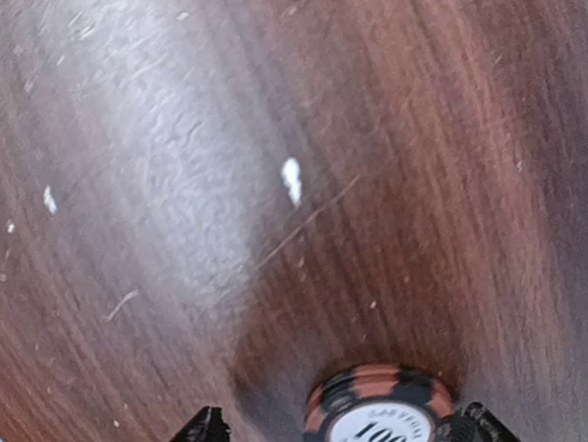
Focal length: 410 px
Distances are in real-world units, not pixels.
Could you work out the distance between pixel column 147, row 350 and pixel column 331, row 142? about 7 centimeters
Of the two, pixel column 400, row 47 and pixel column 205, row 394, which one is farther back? pixel column 205, row 394
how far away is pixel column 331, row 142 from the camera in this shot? about 8 centimeters
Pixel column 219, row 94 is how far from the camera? about 8 centimeters
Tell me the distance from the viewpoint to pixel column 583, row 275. about 8 centimeters
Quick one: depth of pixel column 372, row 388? about 9 centimeters
